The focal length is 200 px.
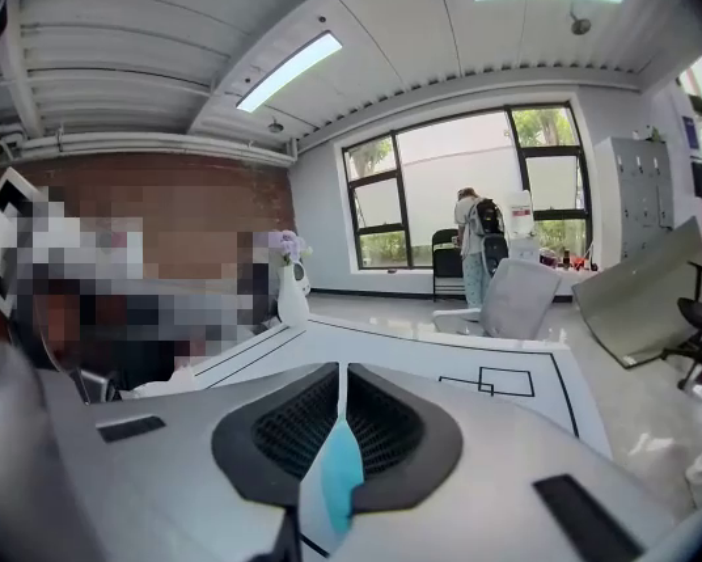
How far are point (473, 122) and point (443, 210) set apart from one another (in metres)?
1.34

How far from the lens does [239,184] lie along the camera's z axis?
2.62 metres

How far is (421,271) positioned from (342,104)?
266.6 cm

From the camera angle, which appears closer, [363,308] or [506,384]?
[506,384]

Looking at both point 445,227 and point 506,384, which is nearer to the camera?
point 506,384

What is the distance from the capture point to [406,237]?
2.97 m

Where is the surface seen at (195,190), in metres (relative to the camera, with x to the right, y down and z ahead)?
(-2.100, -1.208, 2.084)

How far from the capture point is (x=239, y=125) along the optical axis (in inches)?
82.63

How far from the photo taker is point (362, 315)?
8.693ft

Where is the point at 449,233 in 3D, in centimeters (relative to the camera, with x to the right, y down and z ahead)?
(131.3, -61.1, 243.3)

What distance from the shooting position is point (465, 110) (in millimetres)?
1942

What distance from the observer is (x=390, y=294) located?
10.221 ft

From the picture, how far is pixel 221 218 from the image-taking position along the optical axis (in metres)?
2.46

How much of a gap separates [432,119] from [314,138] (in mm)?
1902

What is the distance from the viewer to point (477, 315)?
1.09 meters

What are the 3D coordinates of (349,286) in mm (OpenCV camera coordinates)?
(-35, 93, 3488)

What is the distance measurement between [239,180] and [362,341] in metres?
3.24

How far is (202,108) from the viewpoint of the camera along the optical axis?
1.33 m

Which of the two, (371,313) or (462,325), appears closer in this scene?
(462,325)

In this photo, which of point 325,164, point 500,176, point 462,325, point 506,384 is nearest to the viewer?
point 506,384

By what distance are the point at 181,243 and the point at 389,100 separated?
11.100ft

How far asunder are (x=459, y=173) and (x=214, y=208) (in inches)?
137.11

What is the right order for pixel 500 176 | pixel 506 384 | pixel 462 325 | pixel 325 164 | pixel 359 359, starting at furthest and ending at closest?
pixel 325 164, pixel 500 176, pixel 462 325, pixel 359 359, pixel 506 384
